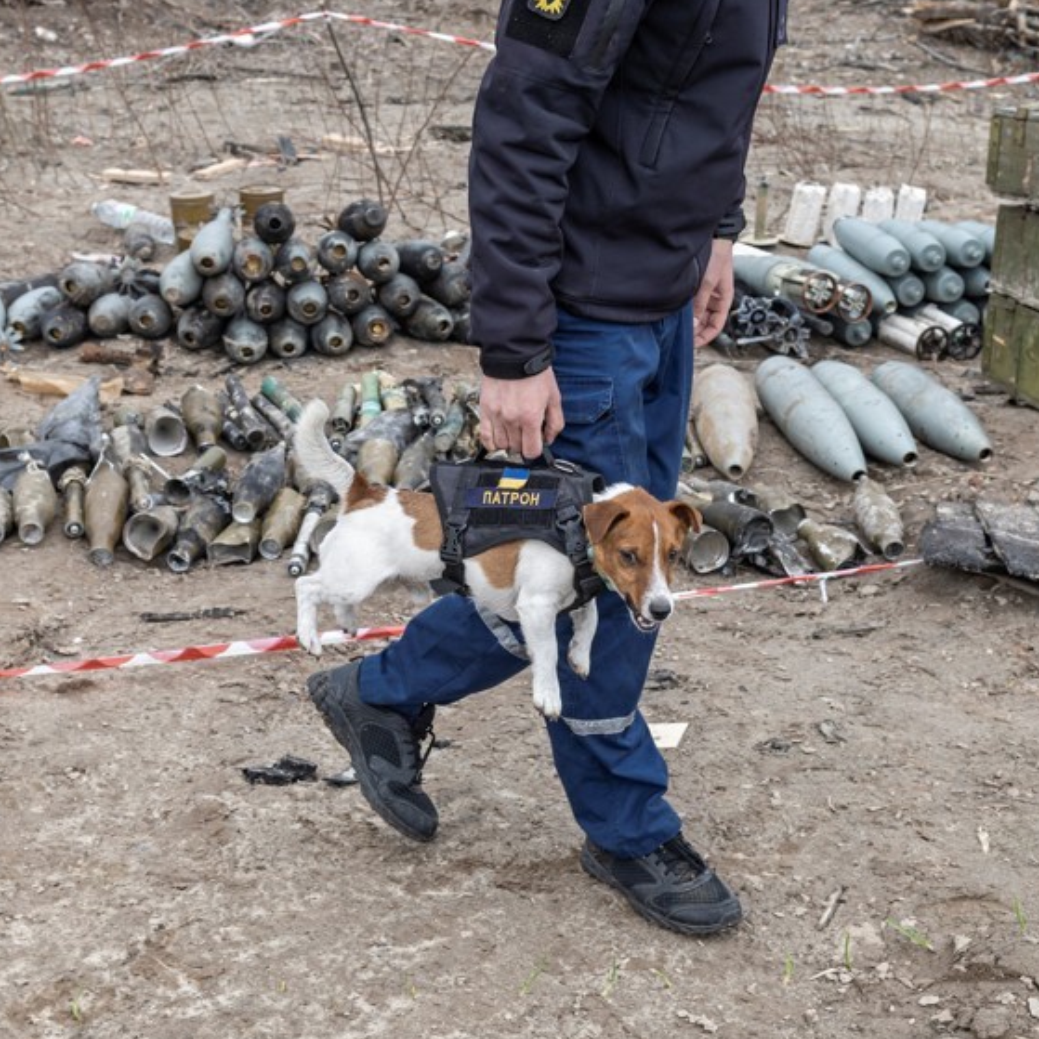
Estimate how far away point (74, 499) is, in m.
5.844
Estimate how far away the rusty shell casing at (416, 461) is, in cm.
617.2
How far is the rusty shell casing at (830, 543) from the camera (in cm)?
582.4
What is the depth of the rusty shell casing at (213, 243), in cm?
730.1
